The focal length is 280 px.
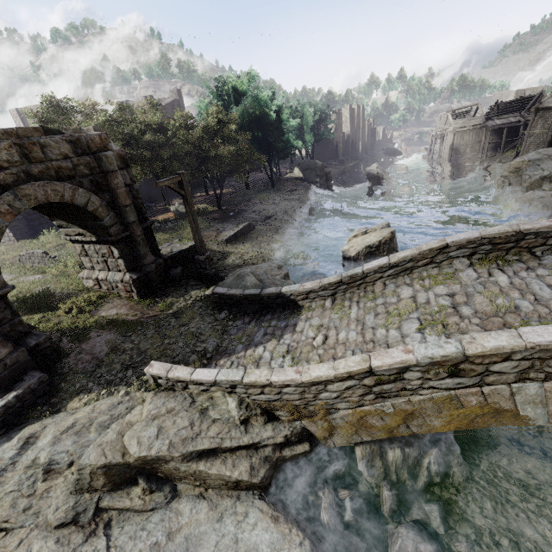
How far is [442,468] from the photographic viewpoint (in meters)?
6.36

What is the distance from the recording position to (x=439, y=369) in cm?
451

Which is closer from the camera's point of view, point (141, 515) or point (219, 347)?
point (141, 515)

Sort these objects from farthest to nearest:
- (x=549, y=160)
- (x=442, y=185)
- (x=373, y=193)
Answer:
(x=442, y=185) → (x=373, y=193) → (x=549, y=160)

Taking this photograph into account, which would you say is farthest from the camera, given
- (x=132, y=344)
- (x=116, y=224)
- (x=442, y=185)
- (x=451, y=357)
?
(x=442, y=185)

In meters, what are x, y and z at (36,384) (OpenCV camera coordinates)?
(-6.39, 2.89, 7.37)

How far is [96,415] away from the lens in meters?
6.72

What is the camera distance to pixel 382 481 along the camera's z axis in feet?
19.8

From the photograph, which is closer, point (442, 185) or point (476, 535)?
point (476, 535)

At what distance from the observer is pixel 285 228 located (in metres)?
21.9

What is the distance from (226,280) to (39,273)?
1031 cm

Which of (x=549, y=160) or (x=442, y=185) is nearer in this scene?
(x=549, y=160)

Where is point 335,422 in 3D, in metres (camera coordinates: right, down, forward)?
(1.28, 3.12, 5.88)

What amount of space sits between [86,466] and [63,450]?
1230mm

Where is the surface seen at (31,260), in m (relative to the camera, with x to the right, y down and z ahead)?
(-13.82, -0.90, 15.59)

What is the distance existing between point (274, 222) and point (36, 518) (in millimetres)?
20403

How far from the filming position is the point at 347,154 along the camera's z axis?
241 feet

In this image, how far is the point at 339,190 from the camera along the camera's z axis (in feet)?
131

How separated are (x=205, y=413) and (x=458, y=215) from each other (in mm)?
24652

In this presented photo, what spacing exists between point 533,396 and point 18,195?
479 inches

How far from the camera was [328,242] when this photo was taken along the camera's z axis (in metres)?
20.3

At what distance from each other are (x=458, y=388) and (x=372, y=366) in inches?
54.7

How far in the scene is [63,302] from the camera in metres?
11.2
